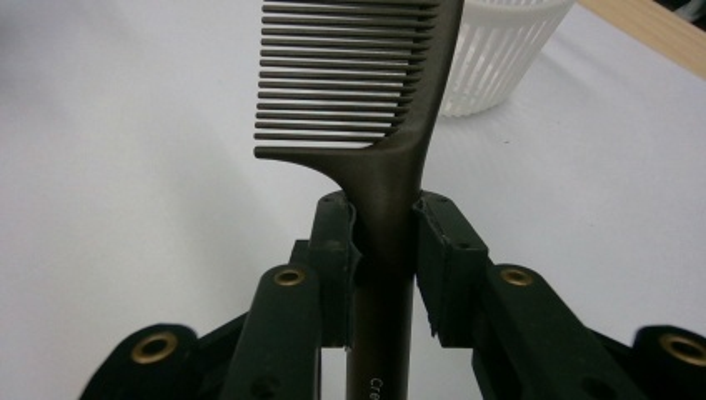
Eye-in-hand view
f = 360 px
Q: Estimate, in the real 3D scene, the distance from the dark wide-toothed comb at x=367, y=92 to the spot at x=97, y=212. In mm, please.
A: I get 220 mm.
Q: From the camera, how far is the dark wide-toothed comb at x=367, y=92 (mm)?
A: Roughly 76 mm from the viewpoint.
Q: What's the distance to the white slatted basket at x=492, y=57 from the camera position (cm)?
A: That's 20.0 cm.
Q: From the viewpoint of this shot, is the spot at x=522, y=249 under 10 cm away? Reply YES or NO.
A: NO
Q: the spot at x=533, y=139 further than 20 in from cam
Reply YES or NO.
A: NO
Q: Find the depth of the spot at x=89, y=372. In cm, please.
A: The depth is 18.4 cm.
